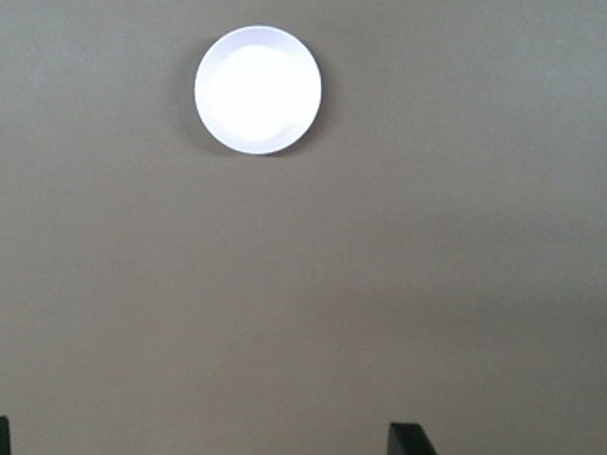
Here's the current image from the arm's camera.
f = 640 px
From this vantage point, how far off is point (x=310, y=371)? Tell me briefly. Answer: It's roughly 0.701 m from the lens.
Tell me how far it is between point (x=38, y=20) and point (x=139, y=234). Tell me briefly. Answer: ~0.240 m
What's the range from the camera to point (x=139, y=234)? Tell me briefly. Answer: Maybe 0.664 m.
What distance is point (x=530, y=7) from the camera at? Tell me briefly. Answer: Approximately 0.655 m.
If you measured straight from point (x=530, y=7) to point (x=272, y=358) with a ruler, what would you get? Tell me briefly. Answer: About 0.445 m apart.
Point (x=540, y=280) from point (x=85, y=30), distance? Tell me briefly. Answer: Estimated: 0.538 m.
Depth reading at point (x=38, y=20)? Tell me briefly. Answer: Depth: 0.621 m.
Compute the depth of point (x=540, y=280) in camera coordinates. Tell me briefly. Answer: Close to 0.701 m.
